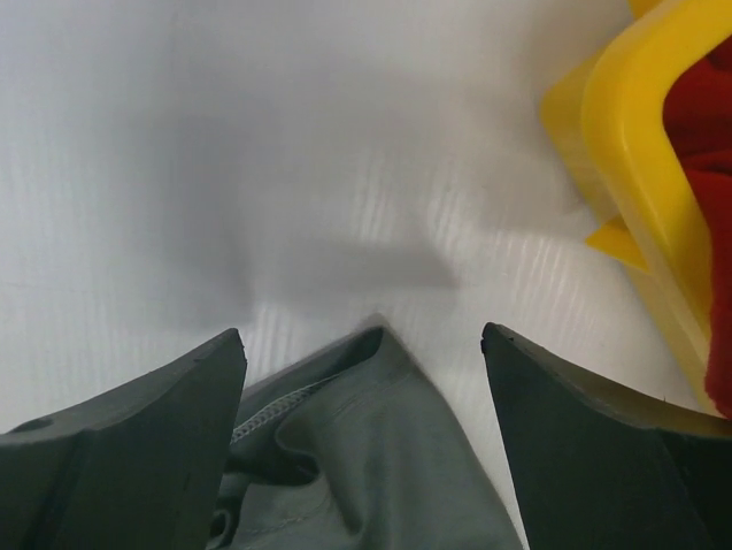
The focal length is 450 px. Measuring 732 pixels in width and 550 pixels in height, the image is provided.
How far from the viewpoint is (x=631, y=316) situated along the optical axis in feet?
0.608

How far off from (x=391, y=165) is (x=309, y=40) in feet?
0.148

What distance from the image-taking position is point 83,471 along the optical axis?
0.211ft

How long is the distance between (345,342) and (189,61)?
0.349 ft

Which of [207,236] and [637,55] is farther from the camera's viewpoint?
[207,236]

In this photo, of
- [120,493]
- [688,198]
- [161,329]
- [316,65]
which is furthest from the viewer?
[161,329]

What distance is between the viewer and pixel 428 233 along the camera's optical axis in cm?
16.1

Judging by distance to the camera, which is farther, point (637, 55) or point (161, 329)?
point (161, 329)

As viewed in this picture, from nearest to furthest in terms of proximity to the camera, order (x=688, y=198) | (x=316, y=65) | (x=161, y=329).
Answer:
1. (x=688, y=198)
2. (x=316, y=65)
3. (x=161, y=329)

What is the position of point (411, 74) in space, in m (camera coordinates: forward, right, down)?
(0.143, 0.015, -0.064)

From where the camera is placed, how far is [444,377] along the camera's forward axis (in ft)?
0.602

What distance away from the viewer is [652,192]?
9.8 cm

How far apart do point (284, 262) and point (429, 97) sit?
7.4cm

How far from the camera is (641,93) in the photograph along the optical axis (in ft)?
0.300

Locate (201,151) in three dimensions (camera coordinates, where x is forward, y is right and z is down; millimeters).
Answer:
(142, -52, -39)

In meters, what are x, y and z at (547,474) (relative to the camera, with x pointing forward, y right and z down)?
(0.097, 0.040, 0.044)

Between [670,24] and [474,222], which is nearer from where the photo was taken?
[670,24]

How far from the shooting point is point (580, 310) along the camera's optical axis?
18.1 centimetres

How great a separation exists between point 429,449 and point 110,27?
188 mm

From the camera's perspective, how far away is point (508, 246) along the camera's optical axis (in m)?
0.167

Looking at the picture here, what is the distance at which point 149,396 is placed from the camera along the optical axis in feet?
0.291

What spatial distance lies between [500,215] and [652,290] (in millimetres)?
64

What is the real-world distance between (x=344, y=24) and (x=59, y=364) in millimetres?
152
